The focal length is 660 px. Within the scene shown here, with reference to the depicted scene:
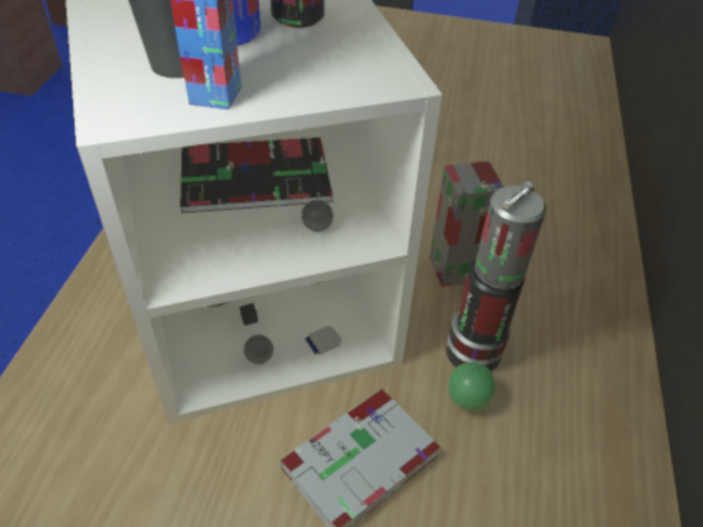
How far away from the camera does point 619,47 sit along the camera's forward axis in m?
1.593

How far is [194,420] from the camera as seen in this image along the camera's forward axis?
89.8 centimetres

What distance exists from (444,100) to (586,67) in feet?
1.345

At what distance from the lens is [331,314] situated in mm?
1016

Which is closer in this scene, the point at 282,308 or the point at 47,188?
the point at 282,308

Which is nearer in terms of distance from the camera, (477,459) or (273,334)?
(477,459)

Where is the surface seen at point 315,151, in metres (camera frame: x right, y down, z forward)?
(-0.050, -0.156, 0.925)

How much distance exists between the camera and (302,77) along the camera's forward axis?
0.664m

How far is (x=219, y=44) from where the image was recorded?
571 mm

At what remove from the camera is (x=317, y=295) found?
41.06 inches

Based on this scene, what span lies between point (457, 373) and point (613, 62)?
3.655 feet

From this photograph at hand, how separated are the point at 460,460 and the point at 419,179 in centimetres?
39.0

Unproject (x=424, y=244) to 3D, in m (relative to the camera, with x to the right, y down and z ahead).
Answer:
(0.129, -0.032, 1.155)

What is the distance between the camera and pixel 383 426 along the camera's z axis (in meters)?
0.873

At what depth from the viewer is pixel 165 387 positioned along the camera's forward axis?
0.836 m

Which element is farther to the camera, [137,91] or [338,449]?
[338,449]

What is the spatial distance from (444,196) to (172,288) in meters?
0.452

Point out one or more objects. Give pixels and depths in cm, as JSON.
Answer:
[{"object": "ball", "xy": [471, 386], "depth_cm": 87.7}, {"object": "can", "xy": [508, 238], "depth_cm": 77.5}, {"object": "plug", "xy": [323, 341], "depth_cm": 96.8}, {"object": "book", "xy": [359, 460], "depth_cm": 83.7}]
